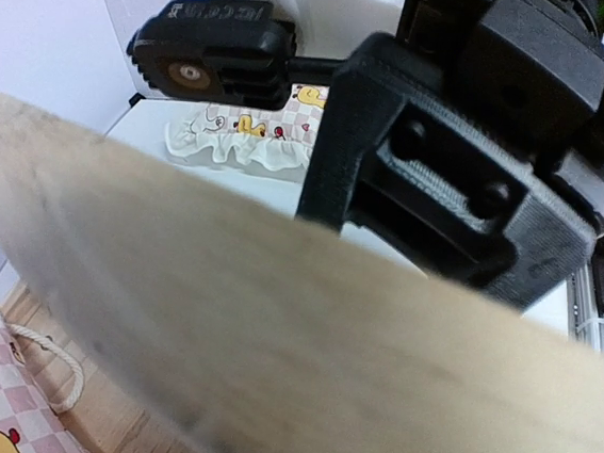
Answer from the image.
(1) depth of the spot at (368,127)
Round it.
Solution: 7 cm
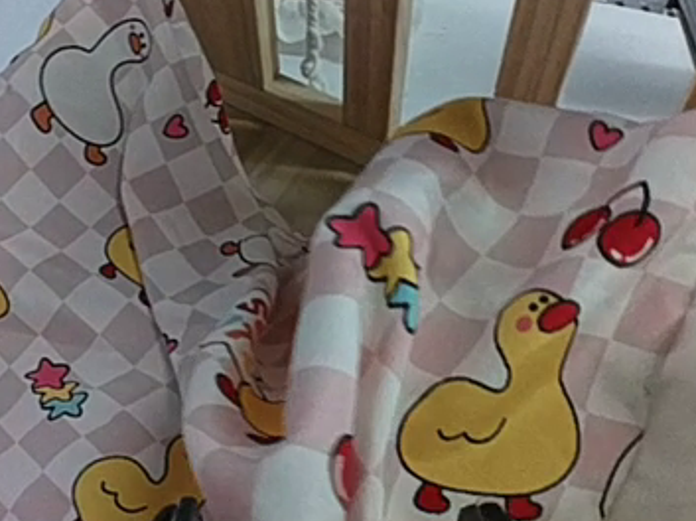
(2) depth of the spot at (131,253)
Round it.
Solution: 23 cm
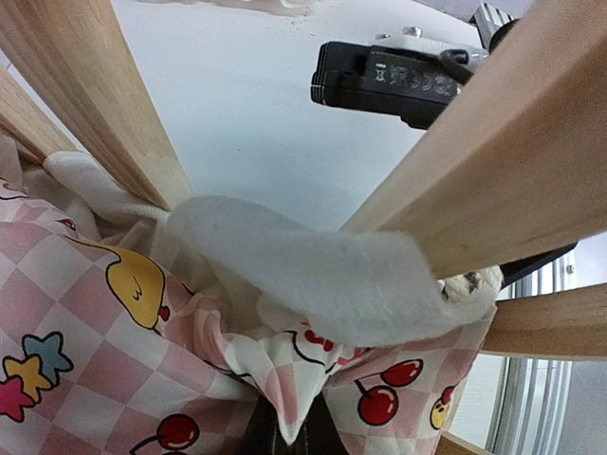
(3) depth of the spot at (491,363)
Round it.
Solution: 27 cm
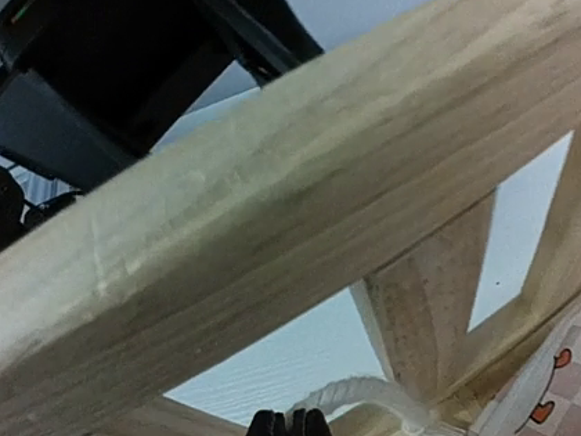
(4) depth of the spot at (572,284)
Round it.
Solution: 18 cm
